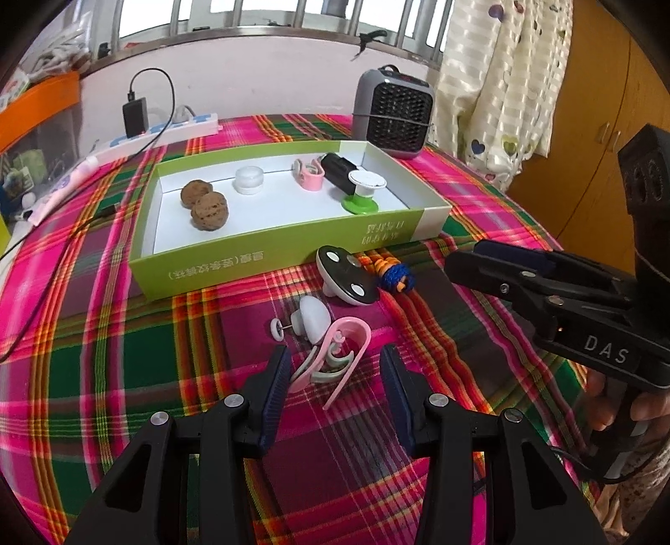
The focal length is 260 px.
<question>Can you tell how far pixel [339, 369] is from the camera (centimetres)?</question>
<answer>about 12.2 centimetres</answer>
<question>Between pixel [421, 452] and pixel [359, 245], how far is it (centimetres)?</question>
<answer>about 14.3 centimetres</answer>
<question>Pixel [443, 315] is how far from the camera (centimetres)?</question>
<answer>about 16.5 centimetres</answer>
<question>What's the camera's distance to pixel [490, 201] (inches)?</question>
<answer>about 12.8 inches</answer>
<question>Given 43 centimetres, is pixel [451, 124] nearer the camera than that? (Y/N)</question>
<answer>N</answer>
